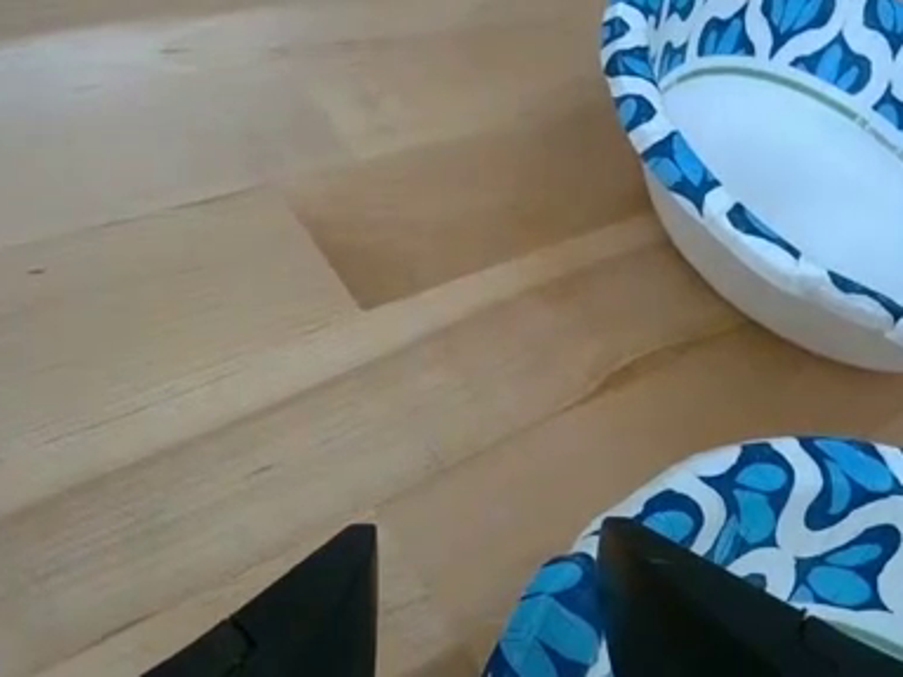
am i left of the bowl seen at [892, 206]
Return a boolean. -> true
how much further forward from the gripper tips to the bowl seen at [892, 206]
[millimetres] -> approx. 180 mm
